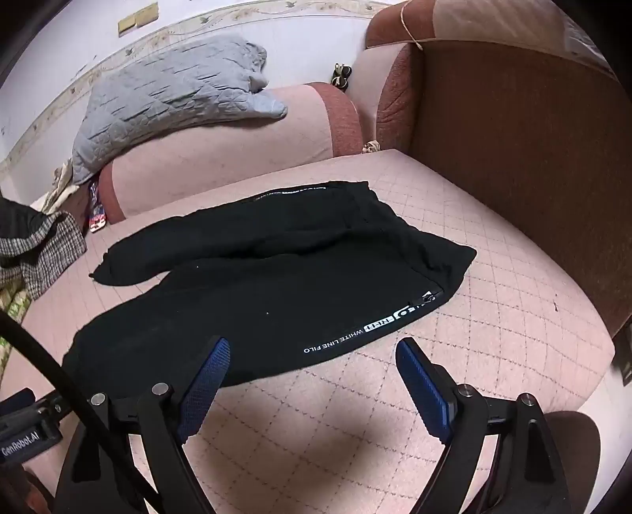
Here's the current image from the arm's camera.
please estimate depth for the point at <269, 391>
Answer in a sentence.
The camera is 19.4 centimetres from the point at <269, 391>.
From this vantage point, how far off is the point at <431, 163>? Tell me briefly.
Estimated at 56.2 centimetres.
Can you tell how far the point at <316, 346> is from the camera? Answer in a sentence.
That's 21.5 centimetres.
